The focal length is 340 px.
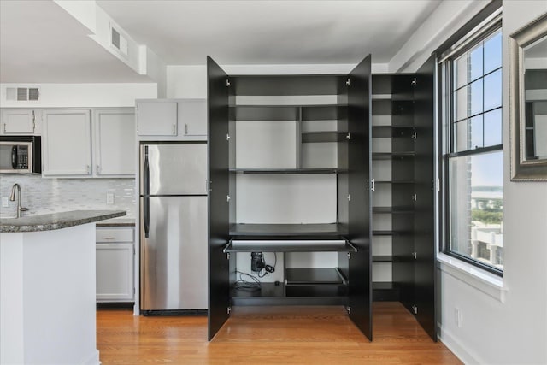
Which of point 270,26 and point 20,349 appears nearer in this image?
point 20,349

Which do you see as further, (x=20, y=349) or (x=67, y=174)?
(x=67, y=174)

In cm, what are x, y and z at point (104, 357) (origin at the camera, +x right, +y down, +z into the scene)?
(-123, 127, 245)

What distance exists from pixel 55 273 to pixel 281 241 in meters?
1.87

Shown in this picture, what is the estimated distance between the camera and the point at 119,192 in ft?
12.6

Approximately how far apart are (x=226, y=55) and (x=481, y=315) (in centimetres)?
314

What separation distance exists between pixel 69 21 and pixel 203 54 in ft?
4.56

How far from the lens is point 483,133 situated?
225 cm

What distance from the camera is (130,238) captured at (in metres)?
3.36

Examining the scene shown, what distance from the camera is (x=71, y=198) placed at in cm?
383

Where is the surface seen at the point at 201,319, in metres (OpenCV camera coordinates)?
(-0.67, 1.27, 3.13)

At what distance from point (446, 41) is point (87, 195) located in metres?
3.85

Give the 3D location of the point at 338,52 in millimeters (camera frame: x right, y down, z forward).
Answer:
(672, -1335, 3461)

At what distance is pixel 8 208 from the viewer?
384 centimetres

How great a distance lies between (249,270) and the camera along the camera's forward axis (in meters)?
3.70

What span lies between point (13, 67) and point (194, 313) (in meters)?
2.90

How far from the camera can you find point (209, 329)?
262cm

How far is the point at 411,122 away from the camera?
9.84ft

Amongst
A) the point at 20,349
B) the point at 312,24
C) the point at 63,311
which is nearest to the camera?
the point at 20,349

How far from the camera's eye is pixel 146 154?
318 centimetres

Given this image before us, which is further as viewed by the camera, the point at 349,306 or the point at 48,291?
the point at 349,306

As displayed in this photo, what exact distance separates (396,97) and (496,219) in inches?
60.6

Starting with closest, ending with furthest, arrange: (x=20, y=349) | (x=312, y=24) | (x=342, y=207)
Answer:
1. (x=20, y=349)
2. (x=312, y=24)
3. (x=342, y=207)
